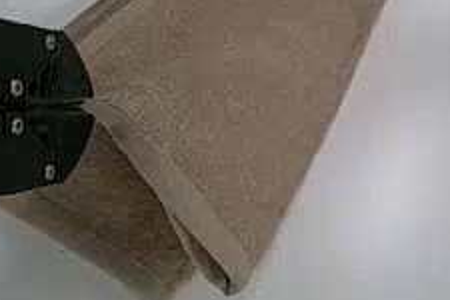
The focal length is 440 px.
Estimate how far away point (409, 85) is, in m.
0.431
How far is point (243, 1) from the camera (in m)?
0.342
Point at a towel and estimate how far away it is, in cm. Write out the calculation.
Pixel: (249, 37)
Opposite edges: (79, 17), (322, 138)
Apparent size = √((322 - 79)² + (138 - 17)²) = 271 px
Real size ≈ 19.2 cm
Distance from the camera = focal length × real size / apparent size = 440 × 19.2 / 271 = 31.2 cm
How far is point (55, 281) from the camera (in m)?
0.239
